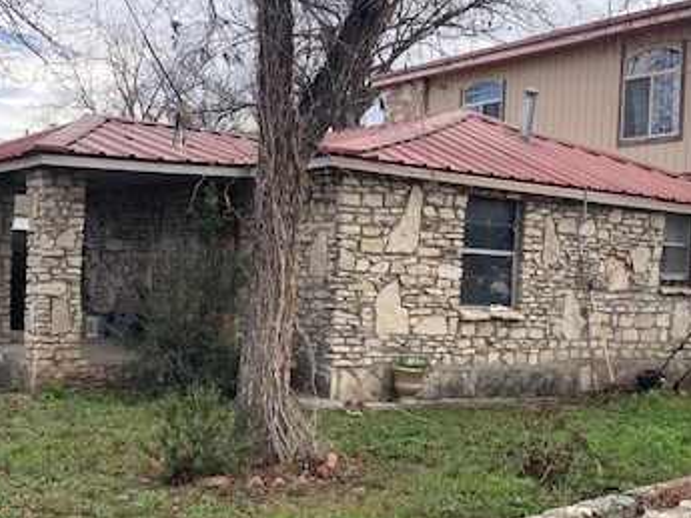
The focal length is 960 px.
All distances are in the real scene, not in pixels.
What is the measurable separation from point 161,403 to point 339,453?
2.73 meters

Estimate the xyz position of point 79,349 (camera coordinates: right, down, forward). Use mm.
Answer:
(-2999, 1025, 11163)

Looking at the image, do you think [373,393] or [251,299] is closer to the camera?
[251,299]

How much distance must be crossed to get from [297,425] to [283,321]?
747mm

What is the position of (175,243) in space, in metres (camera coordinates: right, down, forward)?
(-1.96, -0.18, 11.39)

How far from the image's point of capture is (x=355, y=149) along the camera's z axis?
1059 centimetres

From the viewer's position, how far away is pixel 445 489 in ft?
20.3

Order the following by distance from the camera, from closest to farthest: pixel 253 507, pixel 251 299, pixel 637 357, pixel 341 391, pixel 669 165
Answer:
pixel 253 507 → pixel 251 299 → pixel 341 391 → pixel 637 357 → pixel 669 165

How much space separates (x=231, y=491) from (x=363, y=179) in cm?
507

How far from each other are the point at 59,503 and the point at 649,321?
9.24m

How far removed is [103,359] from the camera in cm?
1147

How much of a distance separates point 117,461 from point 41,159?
4612 millimetres

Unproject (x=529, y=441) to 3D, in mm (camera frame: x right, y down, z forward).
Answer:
(1503, 1488, 7726)

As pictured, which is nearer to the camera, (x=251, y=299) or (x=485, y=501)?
(x=485, y=501)

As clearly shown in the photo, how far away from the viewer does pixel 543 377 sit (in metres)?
11.9

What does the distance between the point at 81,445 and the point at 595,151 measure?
32.5 feet

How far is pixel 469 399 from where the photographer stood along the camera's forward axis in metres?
11.3

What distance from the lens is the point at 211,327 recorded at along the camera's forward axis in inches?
425

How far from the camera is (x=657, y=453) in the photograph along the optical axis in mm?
7560

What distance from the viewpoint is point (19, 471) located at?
22.1 feet

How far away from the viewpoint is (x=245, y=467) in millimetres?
6552

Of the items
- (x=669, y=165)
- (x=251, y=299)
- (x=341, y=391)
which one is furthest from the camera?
(x=669, y=165)

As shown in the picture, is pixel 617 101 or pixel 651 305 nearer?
pixel 651 305
